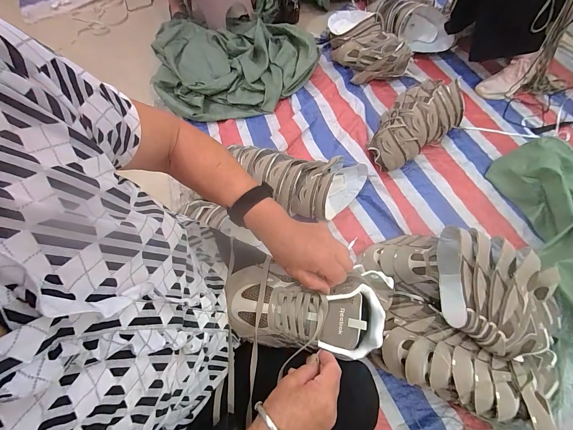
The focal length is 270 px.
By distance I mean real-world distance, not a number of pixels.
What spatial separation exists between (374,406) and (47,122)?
0.480 metres

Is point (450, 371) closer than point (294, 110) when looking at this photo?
Yes

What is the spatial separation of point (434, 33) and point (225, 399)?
4.826 feet

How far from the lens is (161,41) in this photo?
3.554 ft

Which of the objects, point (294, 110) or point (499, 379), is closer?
point (499, 379)

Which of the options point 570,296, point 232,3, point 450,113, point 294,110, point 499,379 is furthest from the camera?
point 232,3

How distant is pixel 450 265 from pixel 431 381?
276mm

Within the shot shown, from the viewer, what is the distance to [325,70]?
3.881 ft

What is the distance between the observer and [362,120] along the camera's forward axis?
101.7cm

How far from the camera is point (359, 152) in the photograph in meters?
0.971

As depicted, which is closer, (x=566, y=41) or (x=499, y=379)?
(x=499, y=379)

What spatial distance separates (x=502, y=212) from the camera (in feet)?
2.928

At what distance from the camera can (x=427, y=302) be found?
726 mm

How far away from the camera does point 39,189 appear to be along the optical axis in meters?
0.180

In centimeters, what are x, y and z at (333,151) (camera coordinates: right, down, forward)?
(17.5, -23.4, 101.4)

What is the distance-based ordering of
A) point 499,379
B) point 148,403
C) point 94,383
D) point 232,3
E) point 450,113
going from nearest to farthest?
point 94,383 → point 148,403 → point 499,379 → point 450,113 → point 232,3

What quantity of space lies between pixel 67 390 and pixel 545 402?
82.2 centimetres

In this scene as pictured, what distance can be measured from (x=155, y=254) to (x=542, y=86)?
1.550 metres

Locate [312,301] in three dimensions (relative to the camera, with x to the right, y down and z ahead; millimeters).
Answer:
(37, 121, 385)

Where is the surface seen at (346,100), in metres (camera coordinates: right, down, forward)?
(0.244, -0.464, 1.113)

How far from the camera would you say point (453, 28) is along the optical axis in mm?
1030

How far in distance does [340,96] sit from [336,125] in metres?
0.161

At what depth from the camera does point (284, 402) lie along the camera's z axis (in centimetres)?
29.3
